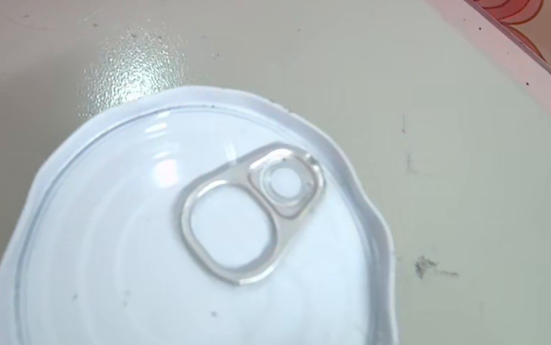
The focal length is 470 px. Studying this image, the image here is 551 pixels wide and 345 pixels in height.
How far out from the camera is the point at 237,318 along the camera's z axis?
0.268 feet

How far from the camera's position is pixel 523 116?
199 mm

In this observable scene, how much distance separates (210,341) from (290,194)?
28 millimetres

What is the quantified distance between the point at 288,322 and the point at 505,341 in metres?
0.10

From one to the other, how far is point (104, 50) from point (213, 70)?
0.05m

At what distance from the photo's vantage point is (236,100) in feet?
0.31

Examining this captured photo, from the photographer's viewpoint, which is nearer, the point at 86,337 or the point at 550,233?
the point at 86,337

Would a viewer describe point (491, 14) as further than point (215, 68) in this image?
Yes

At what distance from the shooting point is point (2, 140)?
15.9cm

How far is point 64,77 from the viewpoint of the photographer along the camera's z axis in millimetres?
175

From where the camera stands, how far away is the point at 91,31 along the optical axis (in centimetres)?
18.6

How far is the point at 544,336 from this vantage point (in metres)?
0.16

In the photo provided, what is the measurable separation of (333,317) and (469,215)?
10.7 centimetres

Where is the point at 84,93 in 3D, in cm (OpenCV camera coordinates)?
(-7.5, -2.9, 17.3)

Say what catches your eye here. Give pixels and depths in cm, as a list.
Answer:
- upright green-label tin (201,288): 8.2 cm

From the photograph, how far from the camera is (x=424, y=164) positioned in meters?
0.18

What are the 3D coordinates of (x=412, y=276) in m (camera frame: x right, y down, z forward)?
(0.041, 0.030, 0.165)

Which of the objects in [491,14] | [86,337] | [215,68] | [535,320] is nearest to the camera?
[86,337]
